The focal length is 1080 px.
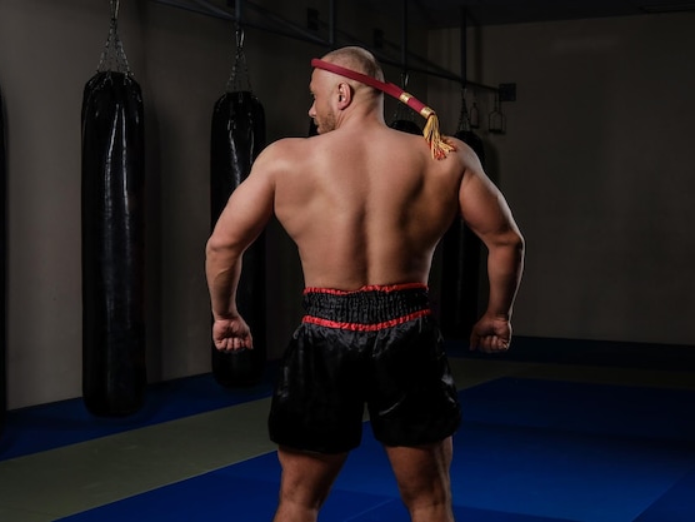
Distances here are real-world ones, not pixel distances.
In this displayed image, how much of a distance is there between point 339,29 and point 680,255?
11.7 feet

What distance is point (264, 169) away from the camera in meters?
2.43

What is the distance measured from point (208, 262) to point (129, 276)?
2805mm

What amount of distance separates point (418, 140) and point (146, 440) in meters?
3.07

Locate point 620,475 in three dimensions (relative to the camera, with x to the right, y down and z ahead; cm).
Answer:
(114, 89, 453)

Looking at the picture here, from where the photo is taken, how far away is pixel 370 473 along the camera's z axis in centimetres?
445

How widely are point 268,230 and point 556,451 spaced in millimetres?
3501

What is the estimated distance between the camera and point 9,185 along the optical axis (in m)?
5.68

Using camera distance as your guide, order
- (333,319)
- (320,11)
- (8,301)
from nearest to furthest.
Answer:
(333,319), (8,301), (320,11)

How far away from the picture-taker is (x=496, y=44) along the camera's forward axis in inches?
402

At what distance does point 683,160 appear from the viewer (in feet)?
31.0

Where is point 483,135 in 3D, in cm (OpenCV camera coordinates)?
(129, -119, 1032)

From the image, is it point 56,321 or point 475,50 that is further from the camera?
point 475,50

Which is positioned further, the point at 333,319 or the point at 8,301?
the point at 8,301

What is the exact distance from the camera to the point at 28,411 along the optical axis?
18.8ft

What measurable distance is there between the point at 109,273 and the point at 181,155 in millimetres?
1978

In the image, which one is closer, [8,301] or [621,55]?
[8,301]

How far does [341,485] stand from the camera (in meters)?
4.25

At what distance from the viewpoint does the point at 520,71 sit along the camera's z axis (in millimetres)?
10123

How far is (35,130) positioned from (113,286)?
3.93ft

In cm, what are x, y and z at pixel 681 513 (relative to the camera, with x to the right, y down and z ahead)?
(120, 91, 390)

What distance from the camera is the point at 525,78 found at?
10.1m

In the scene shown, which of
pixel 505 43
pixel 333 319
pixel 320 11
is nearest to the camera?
pixel 333 319
